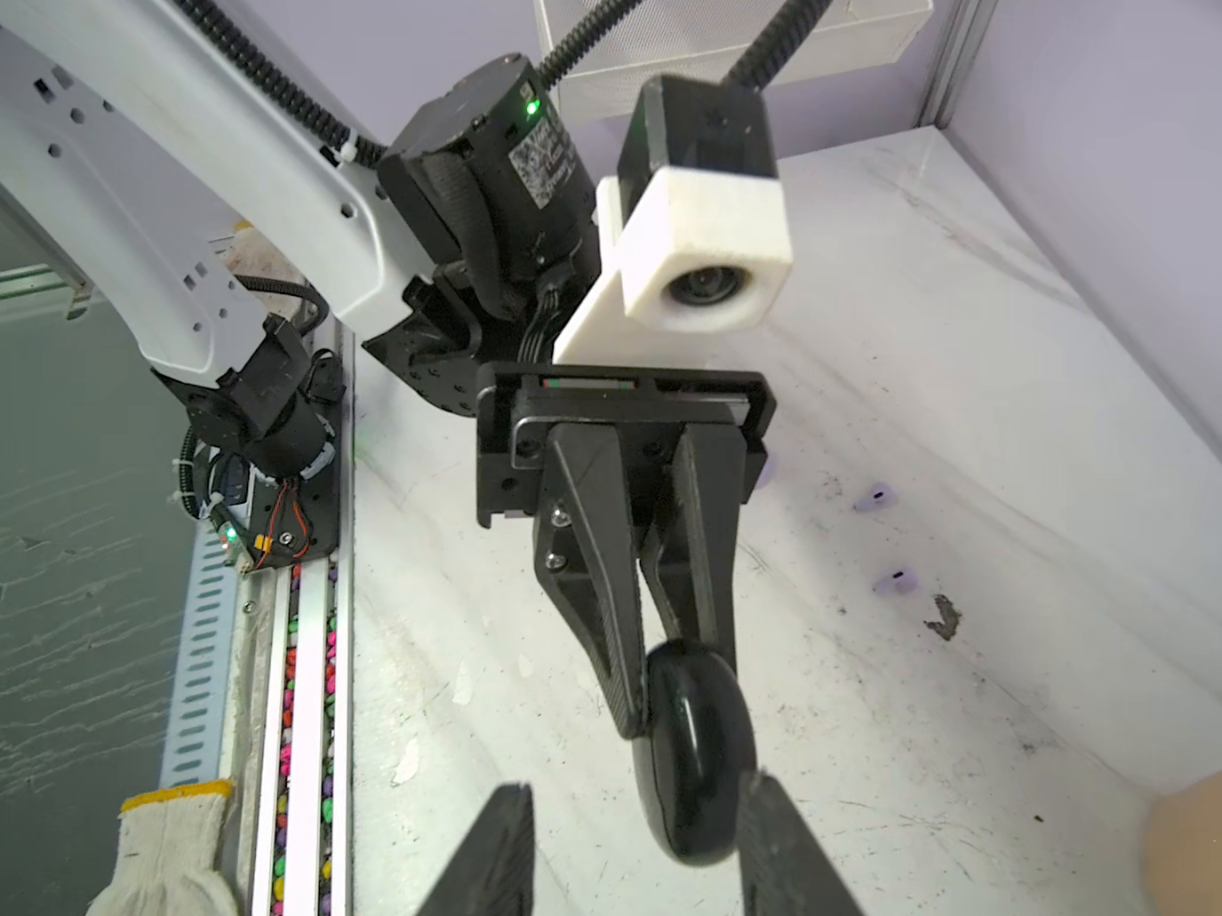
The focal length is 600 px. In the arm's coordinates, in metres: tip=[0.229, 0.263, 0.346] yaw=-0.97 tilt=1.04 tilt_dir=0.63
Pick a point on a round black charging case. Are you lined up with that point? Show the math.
Round black charging case: at (696, 762)
Where the gripper would land if lowered straight down: (646, 859)
Gap right in the picture ≈ 0.016 m
Gap up in the picture ≈ 0.012 m
Picture right, in the arm's axes = (cos(yaw), sin(yaw)) = (cos(-0.97), sin(-0.97)) = (0.565, -0.825)
Picture up, in the arm's axes = (-sin(yaw), cos(yaw)) = (0.825, 0.565)
Move = gap right · picture right + gap up · picture up = 0.016 · (0.565, -0.825) + 0.012 · (0.825, 0.565) = (0.019, -0.006) m
New position = tip + move = (0.229, 0.263) + (0.019, -0.006) = (0.248, 0.257) m
Length of the move = √(0.019² + (-0.006)²) = 0.01992 m
Lined up (within 0.02 m)? 0.01992 < 0.02, so yes
